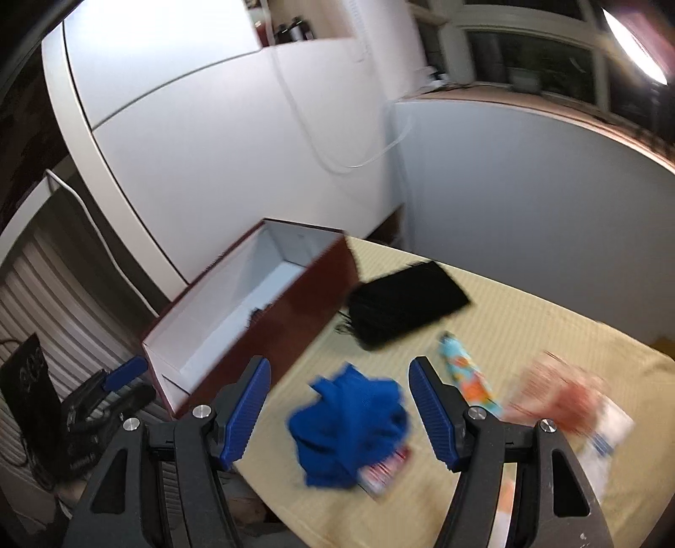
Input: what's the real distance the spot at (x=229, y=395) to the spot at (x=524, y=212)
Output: Straight line: 685 mm.
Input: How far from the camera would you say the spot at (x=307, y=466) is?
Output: Roughly 223 mm from the viewpoint.
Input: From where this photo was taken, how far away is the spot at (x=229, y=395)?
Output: 83 mm, roughly.
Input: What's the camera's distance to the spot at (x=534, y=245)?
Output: That's 529 mm.
